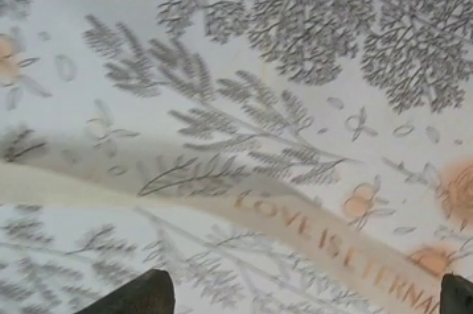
Input: Would tapping the paper at (338, 253) from the left move it closer to the middle of the image? Return JSON.
Output: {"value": "no"}
Input: If someone looks at this photo as it is, which side, left or right, should they search for the paper at (338, 253)? Return JSON.
Output: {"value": "right"}
